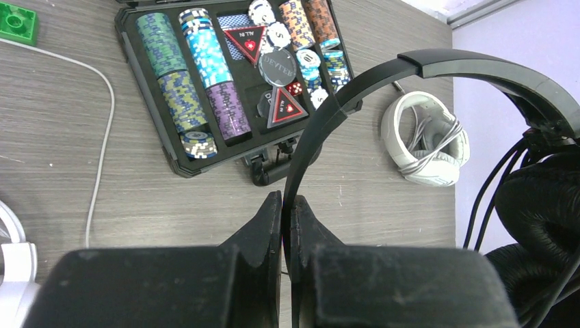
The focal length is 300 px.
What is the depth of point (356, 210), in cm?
56.8
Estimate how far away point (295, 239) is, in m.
0.089
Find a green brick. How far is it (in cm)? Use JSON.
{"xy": [18, 18], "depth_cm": 30.9}
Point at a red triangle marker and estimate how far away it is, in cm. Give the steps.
Position in the image: (286, 111)
Opposite edges: (277, 87), (288, 122)
Apparent span = √((288 - 277)² + (122 - 87)²) = 37 px
Actual span ≈ 5.3 cm
Depth = focal length · actual span / apparent span = 300 · 5.3 / 37 = 43.0 cm
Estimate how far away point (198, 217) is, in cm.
41.4
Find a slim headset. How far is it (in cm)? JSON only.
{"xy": [548, 108], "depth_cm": 10.8}
